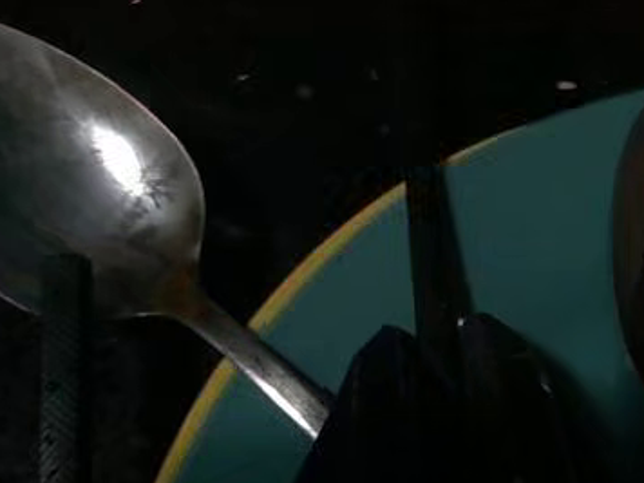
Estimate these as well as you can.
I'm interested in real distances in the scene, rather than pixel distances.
What is the Euclidean distance between the point at (281, 111) and the point at (56, 335)?
Answer:
Looks like 7.7 cm.
Give me the depth of the point at (281, 111).
Answer:
That's 16.7 cm.
Estimate depth: the point at (56, 335).
Answer:
I'd say 11.1 cm.
Distance from the point at (132, 277) to the point at (179, 236)?
Answer:
They're about 1.0 cm apart.
What distance is there between the point at (368, 248) and the point at (270, 471)?
Answer:
Roughly 3.7 cm in a straight line.
Has the point at (270, 471) got more than 5.1 cm of space between it and the camera? Return a boolean.
Answer:
True
depth of the point at (368, 248)
Answer:
The depth is 11.8 cm.
